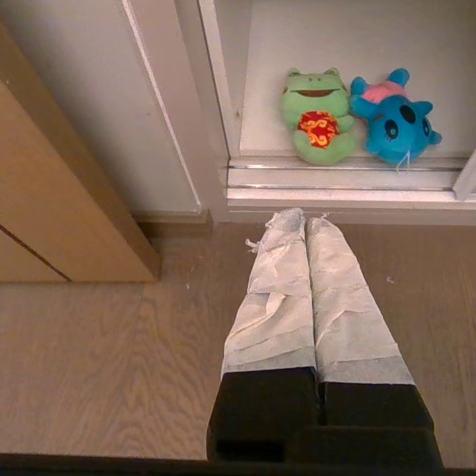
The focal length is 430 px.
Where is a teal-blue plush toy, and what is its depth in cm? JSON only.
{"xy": [395, 123], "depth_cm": 69.1}
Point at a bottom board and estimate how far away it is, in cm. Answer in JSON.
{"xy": [366, 47], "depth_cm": 88.9}
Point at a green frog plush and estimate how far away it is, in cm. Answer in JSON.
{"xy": [318, 118], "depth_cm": 72.8}
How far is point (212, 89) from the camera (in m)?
0.63
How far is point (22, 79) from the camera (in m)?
0.36
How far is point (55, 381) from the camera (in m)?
0.72
